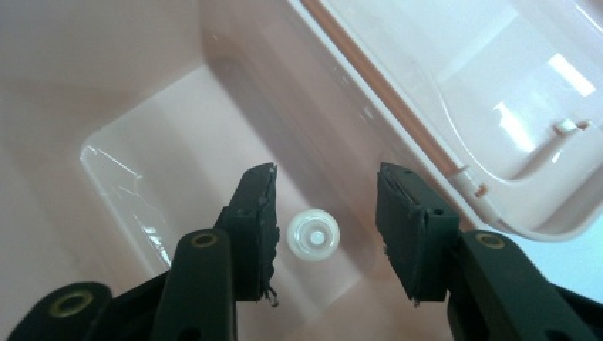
farther from camera (the spot at (268, 58) vs the spot at (73, 218)): The spot at (268, 58).
point-to-point distance the spot at (280, 259)–the spot at (253, 226): 15.4 cm.
depth to the spot at (117, 282): 18.5 cm.
3D dist the spot at (117, 282) to the spot at (73, 218): 4.7 cm.
the spot at (253, 226) camera depth: 7.4 cm.
the spot at (268, 58) ↔ the spot at (285, 111) distance: 4.1 cm.
